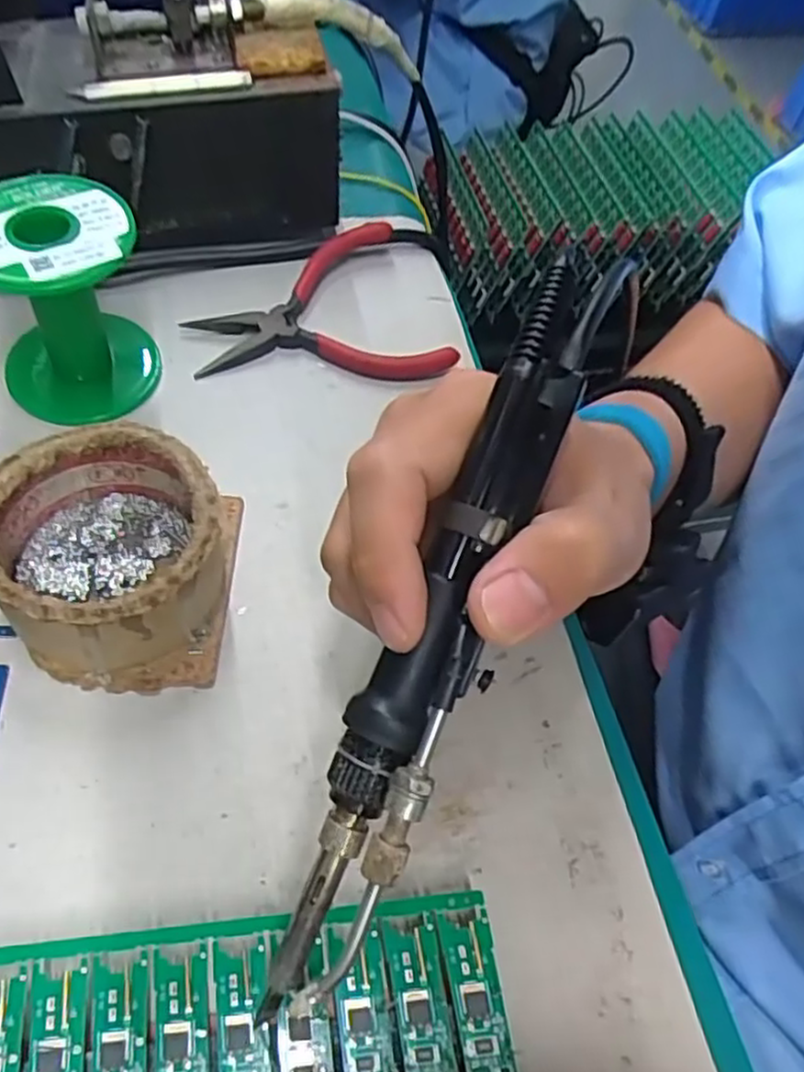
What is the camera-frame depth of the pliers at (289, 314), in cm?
35.0
